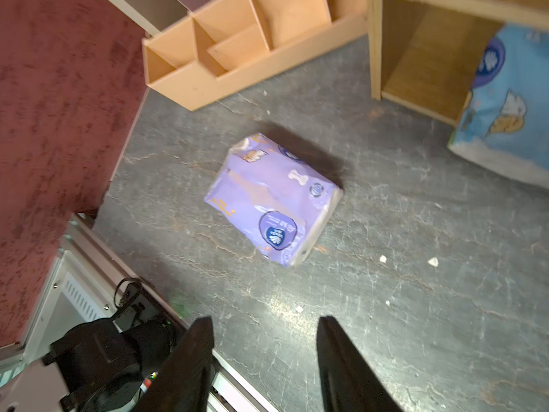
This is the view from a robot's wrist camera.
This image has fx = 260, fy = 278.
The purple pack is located 7.7 inches from the end effector's fingertips.
